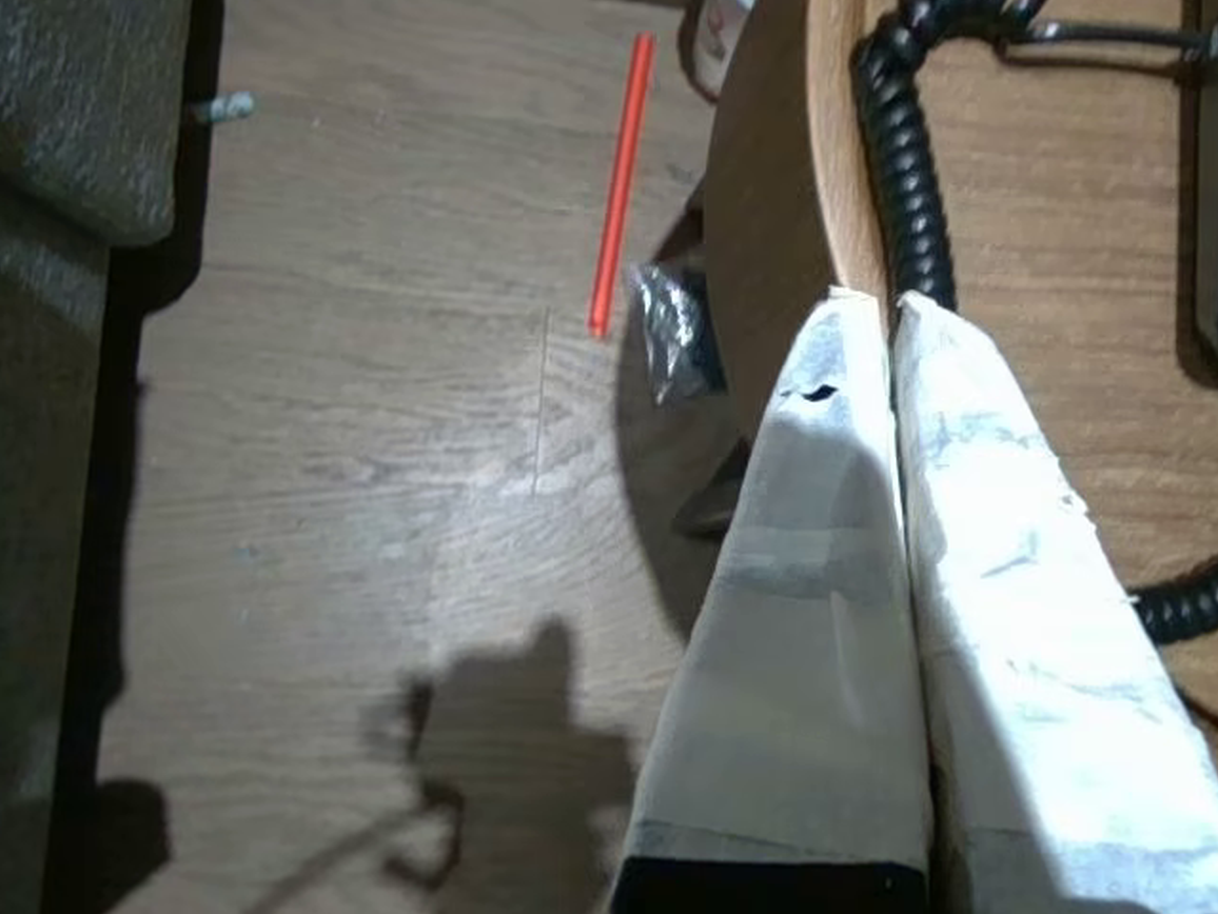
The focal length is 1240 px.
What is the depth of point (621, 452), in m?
0.887
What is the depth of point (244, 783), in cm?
80.3
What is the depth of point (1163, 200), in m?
0.331
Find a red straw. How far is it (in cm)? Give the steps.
Pixel: (644, 44)
Edge pixels: (595, 335), (646, 33)
Apparent size = √((646 - 595)² + (335 - 33)²) = 306 px
True size ≈ 23.8 cm
Depth = focal length · true size / apparent size = 1240 · 23.8 / 306 = 96.4 cm
